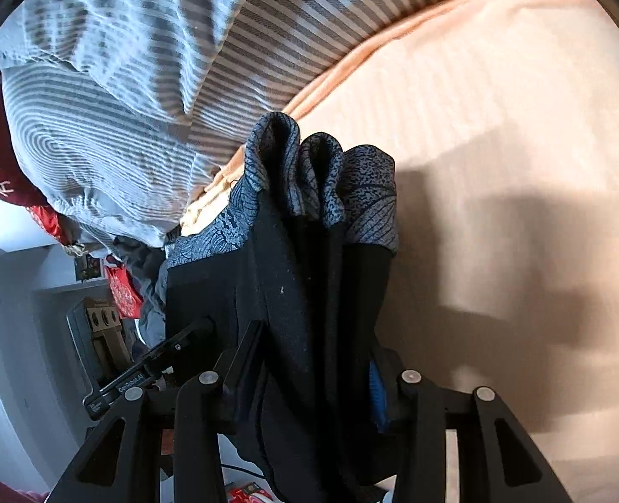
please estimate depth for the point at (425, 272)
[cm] About 17.7 centimetres
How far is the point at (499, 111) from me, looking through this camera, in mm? About 125 millimetres
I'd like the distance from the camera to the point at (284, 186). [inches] About 3.9 inches
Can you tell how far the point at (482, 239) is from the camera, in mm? About 144 millimetres
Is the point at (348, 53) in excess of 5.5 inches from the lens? Yes
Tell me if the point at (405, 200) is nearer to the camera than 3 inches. No
